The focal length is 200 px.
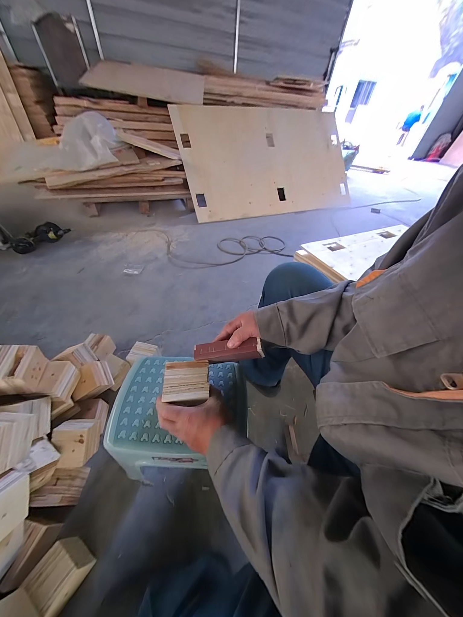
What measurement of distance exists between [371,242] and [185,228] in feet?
4.889

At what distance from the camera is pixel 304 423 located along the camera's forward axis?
0.730 metres

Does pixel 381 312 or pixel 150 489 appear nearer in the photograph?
pixel 381 312

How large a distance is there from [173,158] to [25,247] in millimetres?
1353

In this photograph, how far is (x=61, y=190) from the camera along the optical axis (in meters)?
1.593

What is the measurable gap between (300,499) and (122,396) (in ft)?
1.385

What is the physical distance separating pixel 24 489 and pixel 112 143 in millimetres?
2087

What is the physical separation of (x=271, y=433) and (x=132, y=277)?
1.139 meters

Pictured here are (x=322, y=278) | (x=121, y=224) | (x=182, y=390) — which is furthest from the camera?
(x=121, y=224)

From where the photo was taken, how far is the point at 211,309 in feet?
3.702

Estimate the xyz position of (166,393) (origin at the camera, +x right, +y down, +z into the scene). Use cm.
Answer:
(-12.7, 16.7, 39.2)

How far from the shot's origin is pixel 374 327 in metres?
0.228

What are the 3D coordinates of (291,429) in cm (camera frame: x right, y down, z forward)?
(20.9, 42.0, 69.5)

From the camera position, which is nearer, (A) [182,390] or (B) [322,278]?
(A) [182,390]

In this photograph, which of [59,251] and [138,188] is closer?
[59,251]

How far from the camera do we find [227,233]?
1776 millimetres

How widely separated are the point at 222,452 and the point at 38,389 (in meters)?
0.557

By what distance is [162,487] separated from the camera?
0.599m

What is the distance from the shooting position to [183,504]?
22.51 inches

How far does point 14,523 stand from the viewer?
403mm

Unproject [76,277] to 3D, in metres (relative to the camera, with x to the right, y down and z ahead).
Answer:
(-0.971, -0.194, 1.258)

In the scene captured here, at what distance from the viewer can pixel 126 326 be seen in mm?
980

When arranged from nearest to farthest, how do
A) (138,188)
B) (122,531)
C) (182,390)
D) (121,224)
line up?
(182,390)
(122,531)
(138,188)
(121,224)
